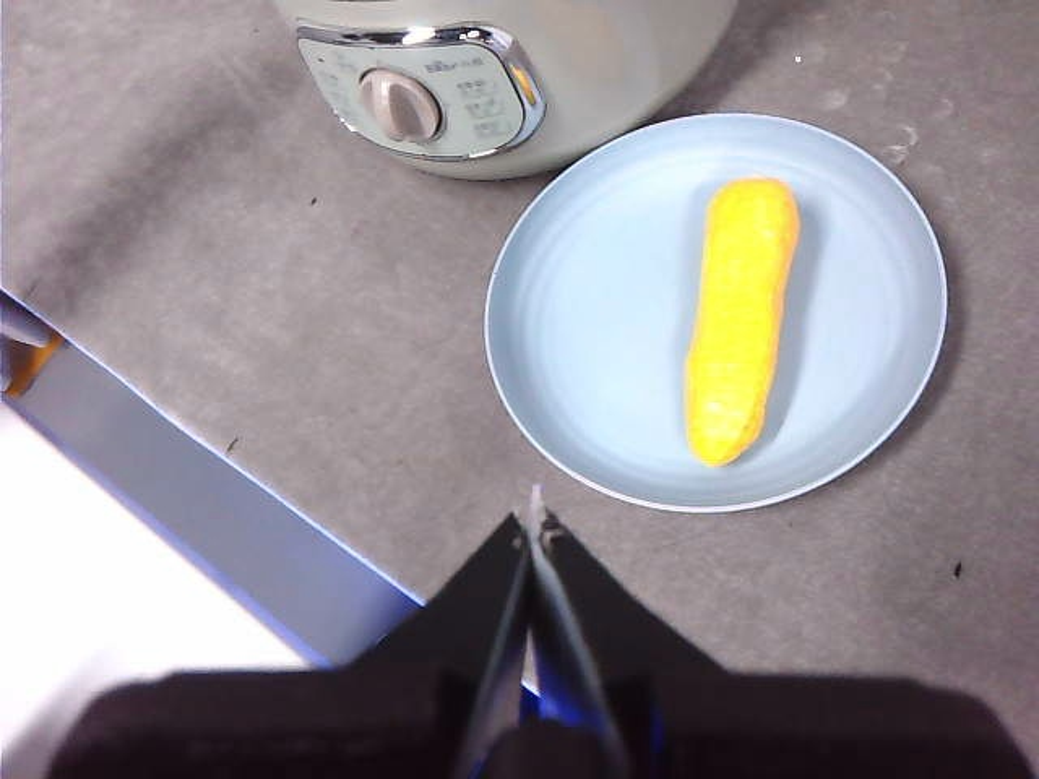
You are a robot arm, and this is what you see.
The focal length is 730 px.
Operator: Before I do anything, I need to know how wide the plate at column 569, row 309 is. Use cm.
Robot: Approximately 19.8 centimetres.
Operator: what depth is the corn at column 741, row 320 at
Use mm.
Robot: Around 303 millimetres.
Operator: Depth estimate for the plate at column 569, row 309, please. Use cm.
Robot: Looks like 36.1 centimetres.
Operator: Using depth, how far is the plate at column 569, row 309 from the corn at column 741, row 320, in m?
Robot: Around 0.090 metres, point to point.
